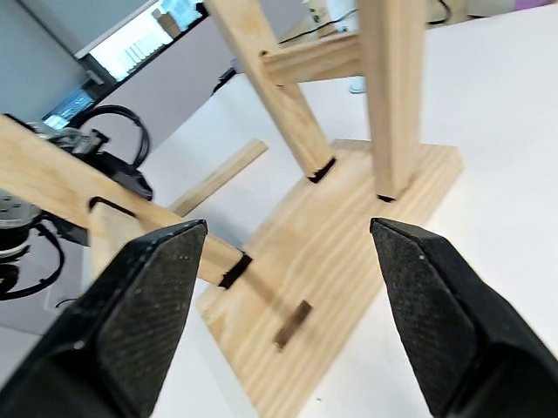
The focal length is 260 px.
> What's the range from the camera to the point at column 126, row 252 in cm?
Roughly 6.7 cm.
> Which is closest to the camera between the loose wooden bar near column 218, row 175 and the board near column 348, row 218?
The board.
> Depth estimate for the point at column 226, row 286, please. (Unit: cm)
Roughly 25.9 cm.
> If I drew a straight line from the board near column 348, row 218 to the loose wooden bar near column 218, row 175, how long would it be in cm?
Roughly 29.5 cm.
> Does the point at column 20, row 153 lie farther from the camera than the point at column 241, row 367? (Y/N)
N.
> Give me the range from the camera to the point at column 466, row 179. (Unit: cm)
Roughly 21.4 cm.
